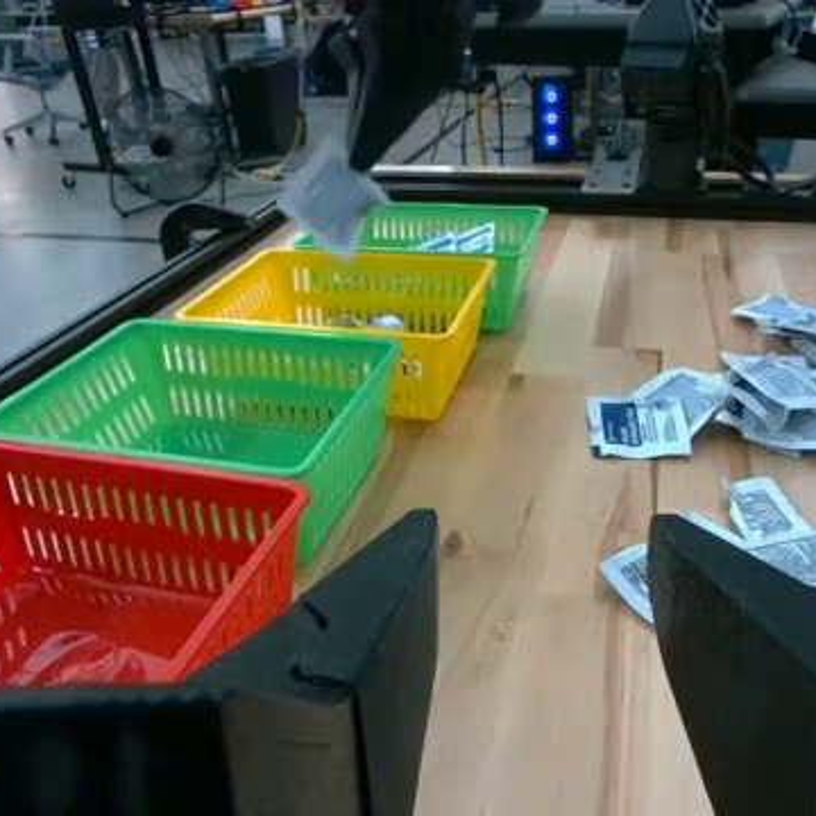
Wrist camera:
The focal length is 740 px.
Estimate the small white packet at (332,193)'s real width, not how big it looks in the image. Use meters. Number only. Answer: 0.045
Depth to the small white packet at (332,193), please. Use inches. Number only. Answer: 15.6
